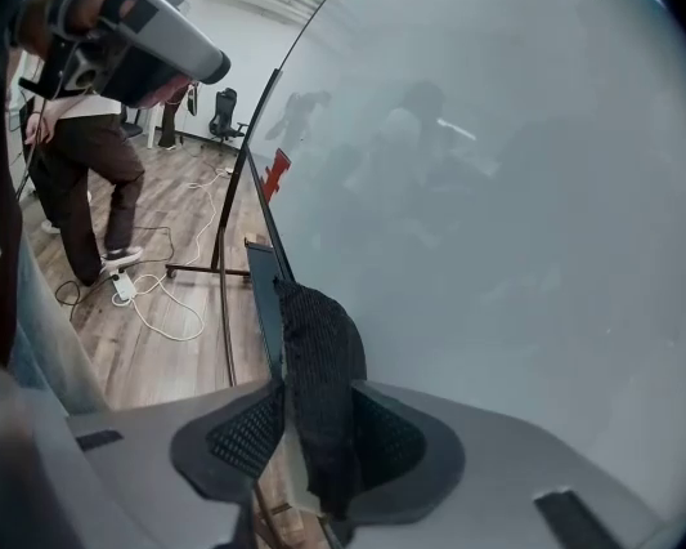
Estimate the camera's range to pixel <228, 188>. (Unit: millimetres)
~765 millimetres
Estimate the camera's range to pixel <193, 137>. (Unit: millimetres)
~2550 millimetres
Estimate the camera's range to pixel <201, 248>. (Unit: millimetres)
~1185 millimetres
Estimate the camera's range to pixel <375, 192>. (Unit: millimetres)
~140 millimetres
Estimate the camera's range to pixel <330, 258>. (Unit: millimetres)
~171 millimetres
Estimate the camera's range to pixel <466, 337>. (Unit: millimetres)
~84 millimetres
